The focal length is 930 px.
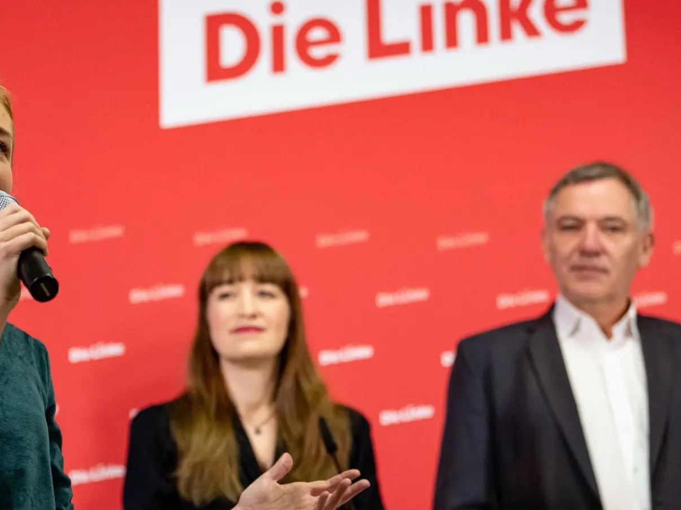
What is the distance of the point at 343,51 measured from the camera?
3388 millimetres

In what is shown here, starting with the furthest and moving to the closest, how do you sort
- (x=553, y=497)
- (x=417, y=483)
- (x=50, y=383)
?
1. (x=417, y=483)
2. (x=553, y=497)
3. (x=50, y=383)

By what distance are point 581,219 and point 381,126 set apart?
2.66 ft

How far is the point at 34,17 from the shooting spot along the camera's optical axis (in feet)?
11.9

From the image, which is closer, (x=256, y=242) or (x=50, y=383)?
(x=50, y=383)

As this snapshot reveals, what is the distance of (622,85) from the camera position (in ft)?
10.5

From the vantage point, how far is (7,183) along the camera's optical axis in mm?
1733

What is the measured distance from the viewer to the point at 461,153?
3.27 m

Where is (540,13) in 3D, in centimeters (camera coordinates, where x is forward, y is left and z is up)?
(329, -70, 84)

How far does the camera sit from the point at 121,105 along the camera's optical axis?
11.4 ft

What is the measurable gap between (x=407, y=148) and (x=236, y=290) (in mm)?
808

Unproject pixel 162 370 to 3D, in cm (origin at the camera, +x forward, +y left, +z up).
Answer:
(324, 62, -40)

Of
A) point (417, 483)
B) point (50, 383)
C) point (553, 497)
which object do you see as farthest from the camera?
point (417, 483)

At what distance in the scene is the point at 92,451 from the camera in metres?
3.18

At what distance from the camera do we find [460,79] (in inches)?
131

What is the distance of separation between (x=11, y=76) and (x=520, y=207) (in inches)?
77.9

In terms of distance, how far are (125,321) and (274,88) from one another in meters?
1.00

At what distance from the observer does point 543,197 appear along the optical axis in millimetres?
3169

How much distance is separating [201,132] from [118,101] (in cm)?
35

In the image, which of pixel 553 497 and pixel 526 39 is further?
pixel 526 39

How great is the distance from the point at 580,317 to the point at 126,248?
159cm

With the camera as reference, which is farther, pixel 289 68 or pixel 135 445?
pixel 289 68

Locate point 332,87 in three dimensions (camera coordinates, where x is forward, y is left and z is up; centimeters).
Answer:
(338, 3, 61)
